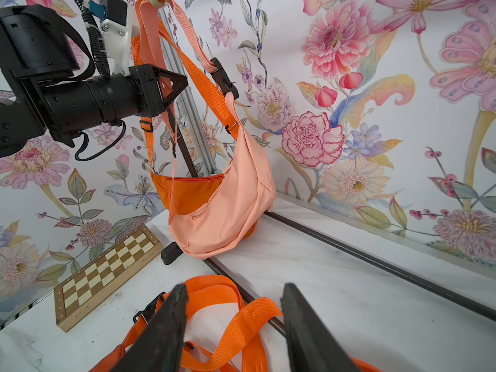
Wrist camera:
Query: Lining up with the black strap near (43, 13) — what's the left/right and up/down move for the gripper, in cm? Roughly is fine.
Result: 19 cm left, 13 cm up.
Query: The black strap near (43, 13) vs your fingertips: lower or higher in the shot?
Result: Higher.
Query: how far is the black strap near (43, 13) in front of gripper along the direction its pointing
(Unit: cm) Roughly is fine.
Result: 19 cm.
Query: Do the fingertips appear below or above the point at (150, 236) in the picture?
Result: Below.
